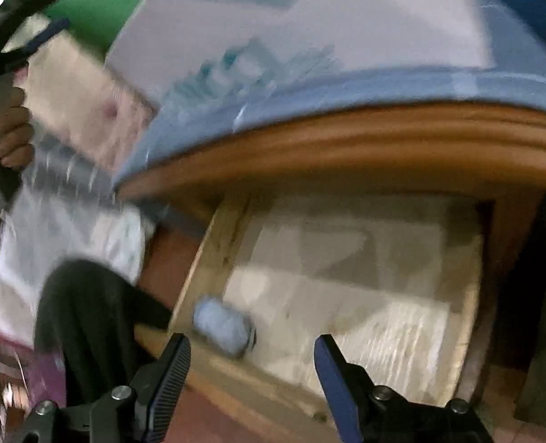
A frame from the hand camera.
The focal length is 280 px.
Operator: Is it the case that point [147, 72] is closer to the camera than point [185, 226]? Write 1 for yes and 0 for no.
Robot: 1
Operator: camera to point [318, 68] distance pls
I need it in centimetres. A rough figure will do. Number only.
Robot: 14
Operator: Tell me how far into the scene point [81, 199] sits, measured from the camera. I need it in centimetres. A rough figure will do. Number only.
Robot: 99
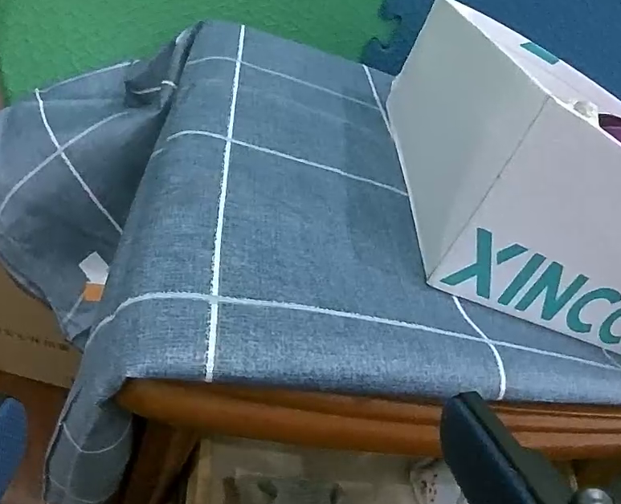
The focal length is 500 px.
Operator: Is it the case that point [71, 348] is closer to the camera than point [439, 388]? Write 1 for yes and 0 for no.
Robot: 0
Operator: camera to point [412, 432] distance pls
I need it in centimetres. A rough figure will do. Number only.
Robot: 20
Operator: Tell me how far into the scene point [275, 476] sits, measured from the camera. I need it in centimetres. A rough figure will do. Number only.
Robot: 37
